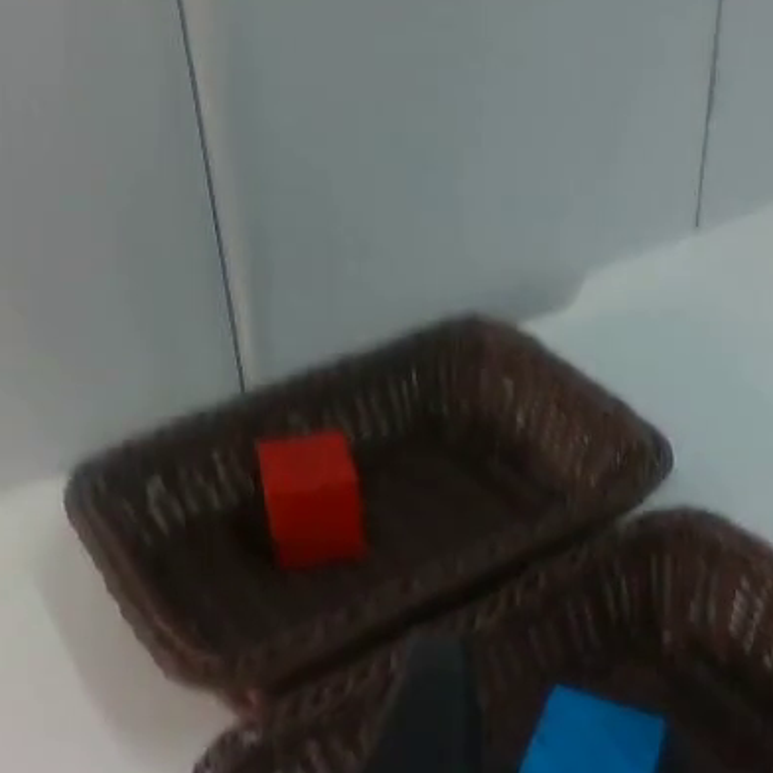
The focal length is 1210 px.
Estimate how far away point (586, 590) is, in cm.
58.5
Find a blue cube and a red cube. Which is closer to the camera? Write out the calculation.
Blue cube: at (592, 762), depth: about 49.1 cm
Red cube: at (306, 472), depth: about 64.1 cm
Depths: 49.1 < 64.1
Closer to the camera: blue cube
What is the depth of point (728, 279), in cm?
90.7
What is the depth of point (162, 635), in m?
0.548
